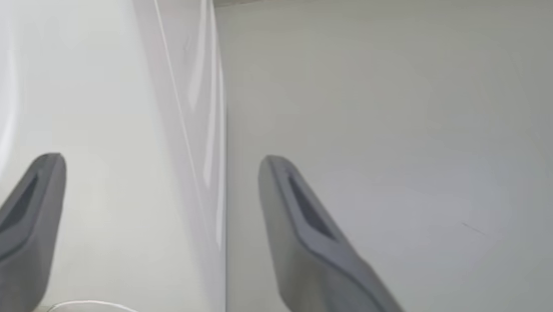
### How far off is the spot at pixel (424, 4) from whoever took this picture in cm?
102.3 cm

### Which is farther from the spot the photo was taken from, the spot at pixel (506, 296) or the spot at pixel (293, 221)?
the spot at pixel (506, 296)

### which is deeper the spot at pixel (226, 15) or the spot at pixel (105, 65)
the spot at pixel (226, 15)

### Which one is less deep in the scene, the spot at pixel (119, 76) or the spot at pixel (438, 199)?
the spot at pixel (119, 76)

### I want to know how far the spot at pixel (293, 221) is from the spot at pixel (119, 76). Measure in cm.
19.6 cm

